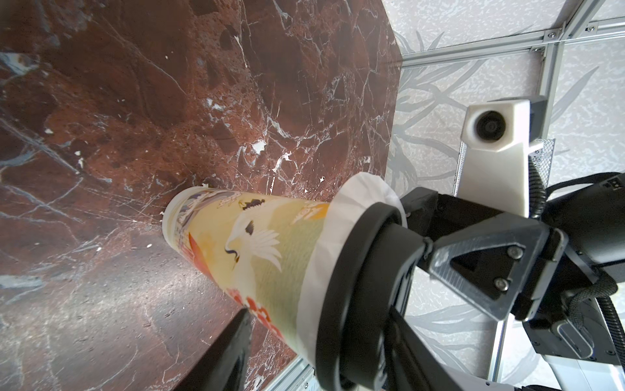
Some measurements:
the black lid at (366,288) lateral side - right
